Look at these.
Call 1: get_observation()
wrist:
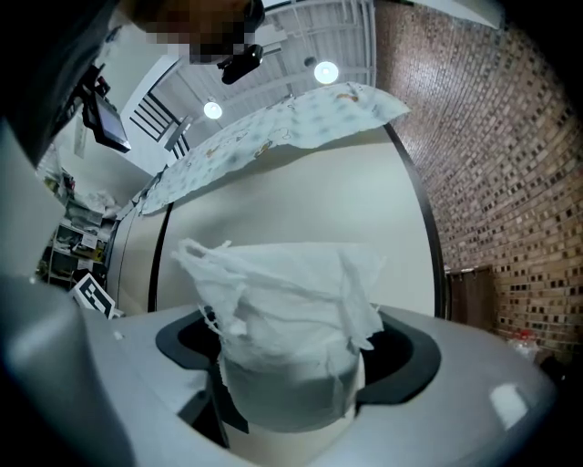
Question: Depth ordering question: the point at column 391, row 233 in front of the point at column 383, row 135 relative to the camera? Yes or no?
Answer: Yes

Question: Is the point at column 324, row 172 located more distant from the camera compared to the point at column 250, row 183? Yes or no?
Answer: No

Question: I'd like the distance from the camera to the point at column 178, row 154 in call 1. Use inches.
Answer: 86.3

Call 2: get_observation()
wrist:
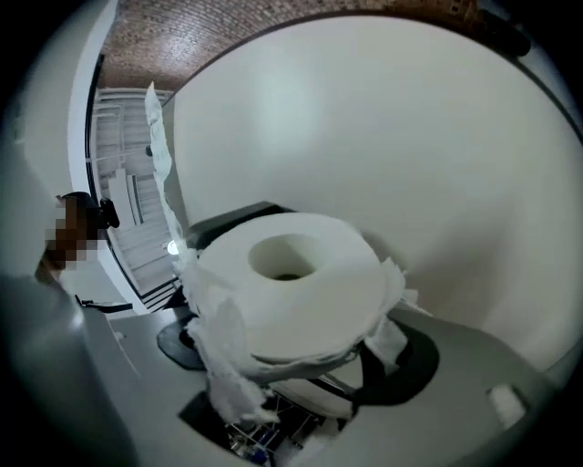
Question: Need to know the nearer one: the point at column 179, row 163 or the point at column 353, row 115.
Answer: point at column 353, row 115

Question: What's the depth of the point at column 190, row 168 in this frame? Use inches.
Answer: 9.7

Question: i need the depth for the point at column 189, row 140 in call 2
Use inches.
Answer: 8.4

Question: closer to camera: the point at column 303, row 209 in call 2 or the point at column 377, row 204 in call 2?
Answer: point at column 377, row 204 in call 2

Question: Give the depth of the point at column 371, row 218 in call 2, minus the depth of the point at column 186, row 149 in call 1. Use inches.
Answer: -87.9

